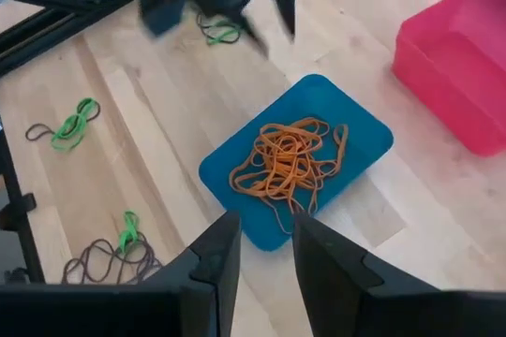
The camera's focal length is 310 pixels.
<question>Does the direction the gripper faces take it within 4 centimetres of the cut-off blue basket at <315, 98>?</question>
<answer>no</answer>
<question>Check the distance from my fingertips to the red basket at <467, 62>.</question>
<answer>43.8 centimetres</answer>
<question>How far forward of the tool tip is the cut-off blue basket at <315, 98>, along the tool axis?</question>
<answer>29.2 centimetres</answer>
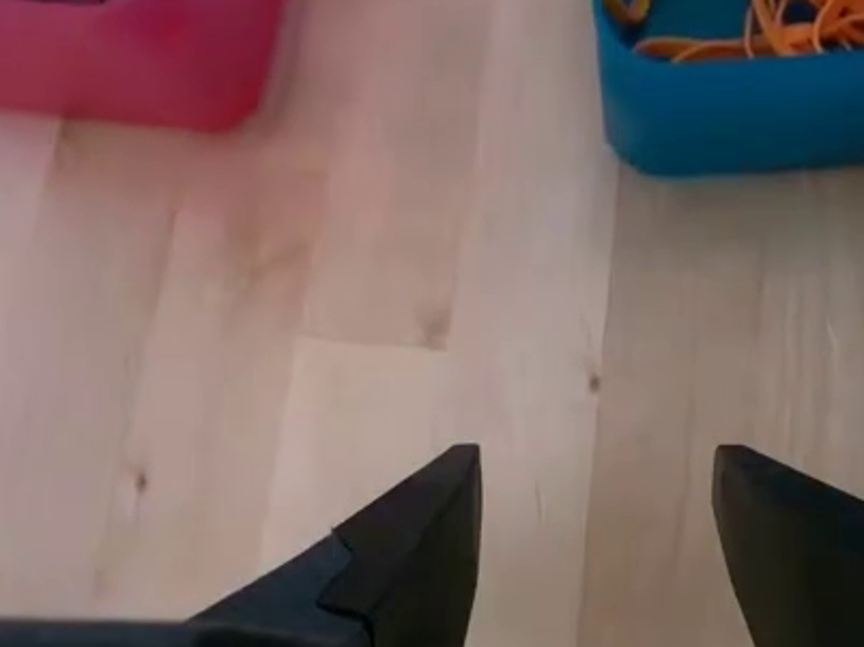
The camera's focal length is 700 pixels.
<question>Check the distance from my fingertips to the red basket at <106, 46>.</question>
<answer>17.3 centimetres</answer>
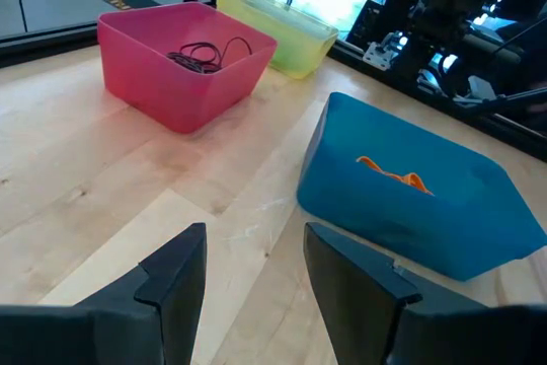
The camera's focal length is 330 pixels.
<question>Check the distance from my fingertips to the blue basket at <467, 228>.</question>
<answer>21.8 centimetres</answer>
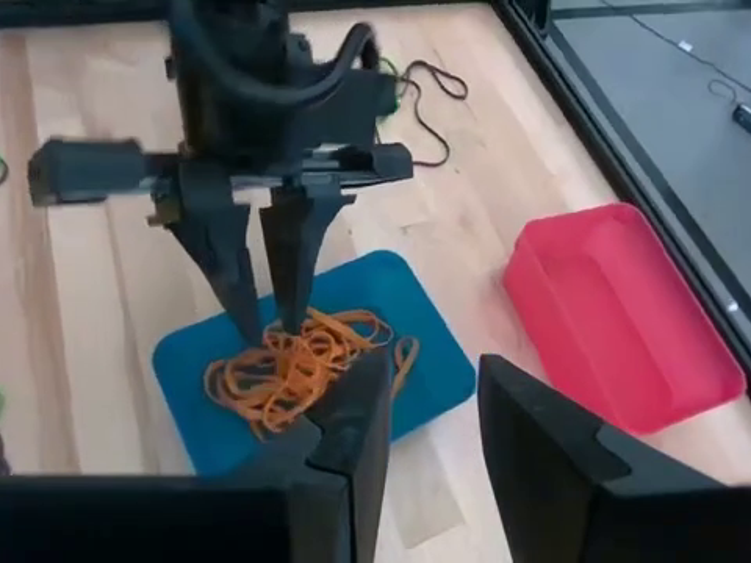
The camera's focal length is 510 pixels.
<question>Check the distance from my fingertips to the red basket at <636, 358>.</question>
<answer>40.7 centimetres</answer>
